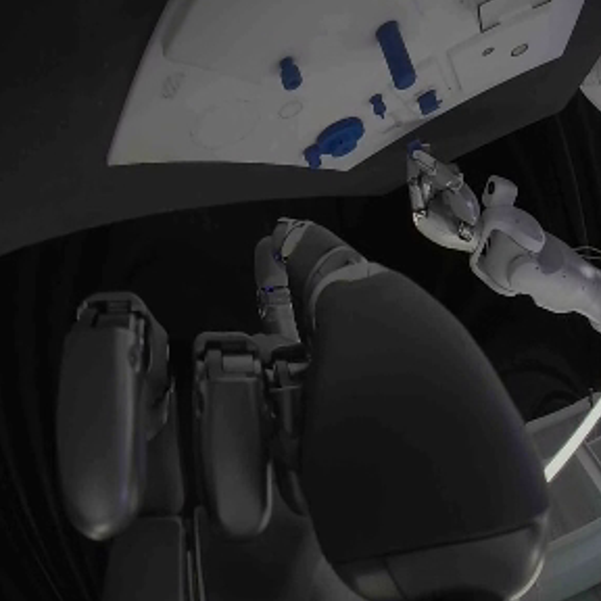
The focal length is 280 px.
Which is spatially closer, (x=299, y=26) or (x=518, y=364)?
(x=299, y=26)

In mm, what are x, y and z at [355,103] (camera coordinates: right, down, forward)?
(56, -171, 269)

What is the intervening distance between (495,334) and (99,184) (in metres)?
1.284

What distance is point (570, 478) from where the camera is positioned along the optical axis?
4.611 feet

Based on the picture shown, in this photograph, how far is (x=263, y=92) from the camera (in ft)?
0.667

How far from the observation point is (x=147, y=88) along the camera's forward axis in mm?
146

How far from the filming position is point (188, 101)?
176 mm

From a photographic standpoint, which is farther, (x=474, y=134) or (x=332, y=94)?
(x=474, y=134)

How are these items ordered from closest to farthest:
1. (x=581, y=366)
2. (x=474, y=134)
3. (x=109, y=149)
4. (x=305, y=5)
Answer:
(x=305, y=5)
(x=109, y=149)
(x=474, y=134)
(x=581, y=366)

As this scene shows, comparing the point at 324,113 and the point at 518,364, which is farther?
the point at 518,364

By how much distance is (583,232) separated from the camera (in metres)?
0.916

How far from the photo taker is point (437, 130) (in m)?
0.435

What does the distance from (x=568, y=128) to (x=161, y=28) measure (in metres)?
1.685

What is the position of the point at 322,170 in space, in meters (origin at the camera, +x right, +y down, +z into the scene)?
(0.034, -0.174, 0.447)

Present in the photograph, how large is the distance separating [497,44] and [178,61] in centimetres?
28.8

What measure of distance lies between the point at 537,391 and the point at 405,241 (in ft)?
2.773

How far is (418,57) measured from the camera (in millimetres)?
212

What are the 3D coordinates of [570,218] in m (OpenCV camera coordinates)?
(1.304, -0.337, 0.933)

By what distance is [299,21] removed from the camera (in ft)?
0.428

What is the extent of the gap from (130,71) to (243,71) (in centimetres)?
7.2

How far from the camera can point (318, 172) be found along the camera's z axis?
44.5 centimetres

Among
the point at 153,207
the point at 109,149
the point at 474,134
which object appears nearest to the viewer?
the point at 109,149

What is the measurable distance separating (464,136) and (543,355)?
96.1 cm
